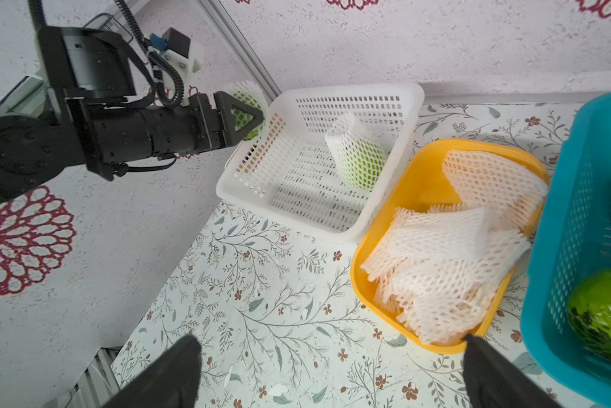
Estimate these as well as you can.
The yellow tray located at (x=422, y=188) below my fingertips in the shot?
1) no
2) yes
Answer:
1
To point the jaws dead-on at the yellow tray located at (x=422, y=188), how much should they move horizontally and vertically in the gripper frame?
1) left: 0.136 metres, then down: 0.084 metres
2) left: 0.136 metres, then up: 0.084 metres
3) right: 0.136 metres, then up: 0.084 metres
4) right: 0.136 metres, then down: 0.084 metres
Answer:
4
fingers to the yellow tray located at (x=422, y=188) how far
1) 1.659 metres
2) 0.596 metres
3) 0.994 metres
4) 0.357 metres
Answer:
4
